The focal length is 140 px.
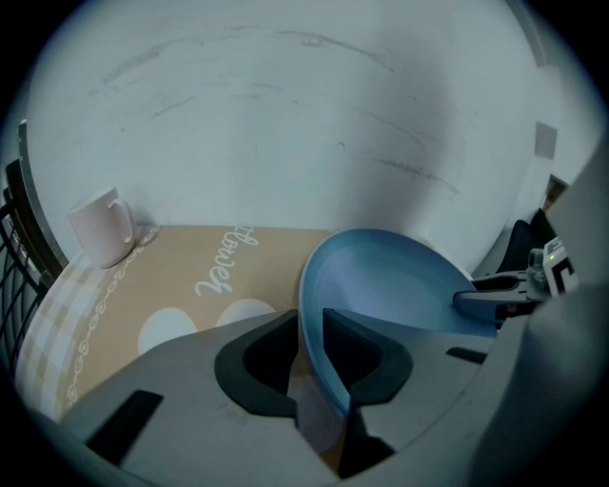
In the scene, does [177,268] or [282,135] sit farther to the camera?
[282,135]

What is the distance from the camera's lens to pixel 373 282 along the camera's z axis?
0.515 feet

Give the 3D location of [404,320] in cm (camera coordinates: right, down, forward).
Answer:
(11.5, 9.3, 13.9)

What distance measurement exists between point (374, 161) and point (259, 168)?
174 mm

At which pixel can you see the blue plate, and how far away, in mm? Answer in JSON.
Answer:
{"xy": [381, 284], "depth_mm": 157}

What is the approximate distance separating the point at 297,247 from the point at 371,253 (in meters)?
0.101

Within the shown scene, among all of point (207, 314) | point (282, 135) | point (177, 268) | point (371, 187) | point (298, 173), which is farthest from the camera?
point (371, 187)

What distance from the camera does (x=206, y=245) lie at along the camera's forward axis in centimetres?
17.2

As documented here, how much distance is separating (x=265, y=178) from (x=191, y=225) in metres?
0.149

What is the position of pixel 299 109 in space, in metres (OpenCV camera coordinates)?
(-0.011, -0.167, 0.143)

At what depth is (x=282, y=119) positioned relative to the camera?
147 mm

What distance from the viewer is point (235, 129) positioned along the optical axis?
14.4 cm

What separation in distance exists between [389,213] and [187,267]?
13.21 inches

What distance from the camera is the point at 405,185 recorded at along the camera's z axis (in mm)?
227

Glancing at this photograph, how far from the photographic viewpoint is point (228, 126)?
0.139 metres

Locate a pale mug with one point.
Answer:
(102, 225)

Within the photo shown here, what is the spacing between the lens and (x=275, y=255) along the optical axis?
0.596ft

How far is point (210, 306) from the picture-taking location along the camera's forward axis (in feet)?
0.367

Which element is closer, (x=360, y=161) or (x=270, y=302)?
(x=270, y=302)
